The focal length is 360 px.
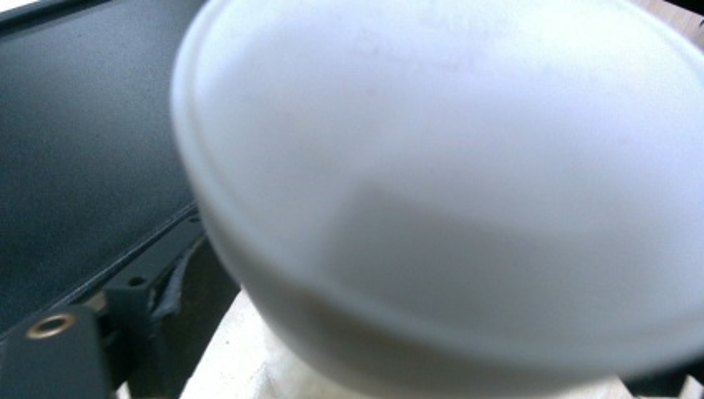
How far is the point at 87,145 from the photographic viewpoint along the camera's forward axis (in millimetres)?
196

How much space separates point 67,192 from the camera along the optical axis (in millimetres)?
179

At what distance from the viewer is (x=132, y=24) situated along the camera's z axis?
259 millimetres

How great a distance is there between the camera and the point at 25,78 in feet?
0.714

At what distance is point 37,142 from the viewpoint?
194mm

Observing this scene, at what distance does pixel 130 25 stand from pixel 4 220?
163mm

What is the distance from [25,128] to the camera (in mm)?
197

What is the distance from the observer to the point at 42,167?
0.185 metres

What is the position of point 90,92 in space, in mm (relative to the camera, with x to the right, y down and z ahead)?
(-160, -66, 218)

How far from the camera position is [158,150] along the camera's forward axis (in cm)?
19.9

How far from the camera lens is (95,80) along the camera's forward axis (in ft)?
0.736

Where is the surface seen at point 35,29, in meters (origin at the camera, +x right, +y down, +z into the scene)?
(-0.216, -0.116, 0.244)

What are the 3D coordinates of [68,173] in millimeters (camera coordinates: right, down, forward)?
(-146, -14, 185)

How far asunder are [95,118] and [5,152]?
44mm
